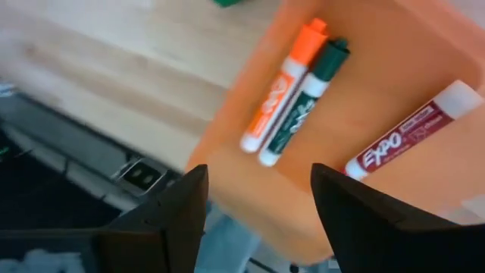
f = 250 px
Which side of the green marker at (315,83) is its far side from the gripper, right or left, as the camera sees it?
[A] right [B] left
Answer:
A
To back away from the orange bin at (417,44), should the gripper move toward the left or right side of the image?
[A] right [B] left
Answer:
B
